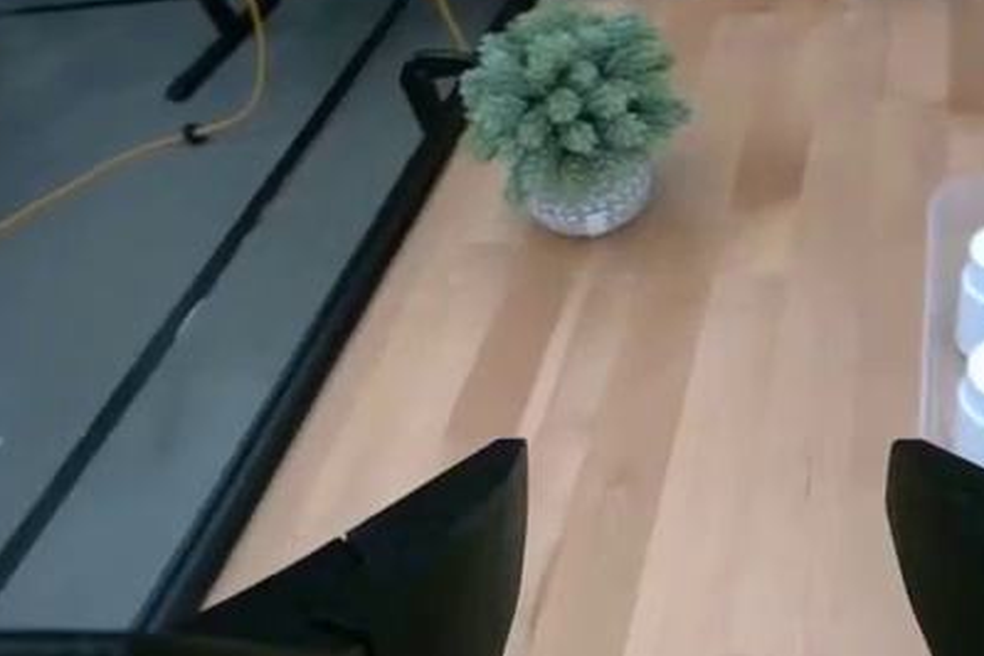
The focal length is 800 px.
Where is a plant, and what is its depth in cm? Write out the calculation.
Pixel: (575, 109)
Endpoints: (476, 154), (660, 39)
Size in the image = sqrt((660 - 476)^2 + (154 - 39)^2) = 217 px
True size ≈ 14.1 cm
Distance from the camera = focal length * true size / size in the image = 800 * 14.1 / 217 = 52.0 cm
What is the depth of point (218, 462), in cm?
176.9
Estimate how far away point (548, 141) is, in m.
0.498
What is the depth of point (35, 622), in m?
1.588
